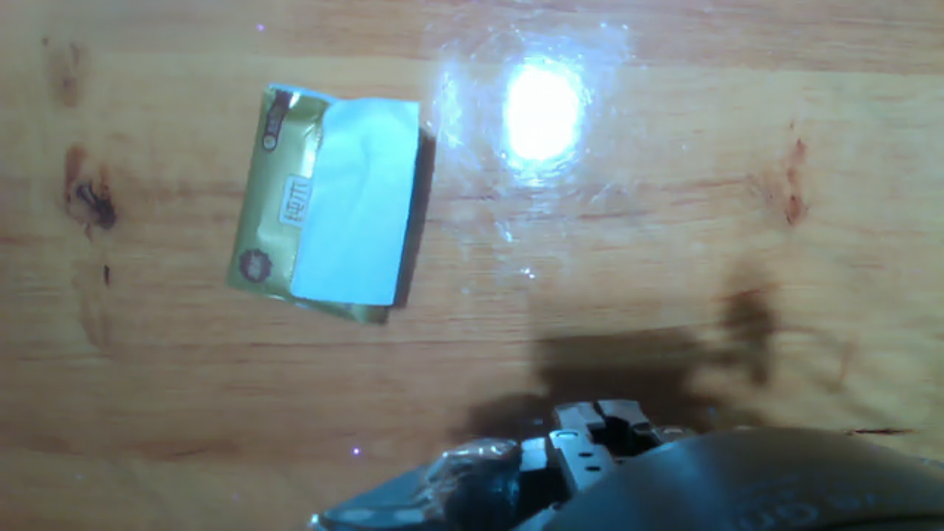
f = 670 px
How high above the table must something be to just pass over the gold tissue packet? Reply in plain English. Measured up from the table, the highest point of the gold tissue packet is at 60 mm.
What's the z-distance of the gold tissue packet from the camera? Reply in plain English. Along the camera's viewing axis, the gold tissue packet is 370 mm out.
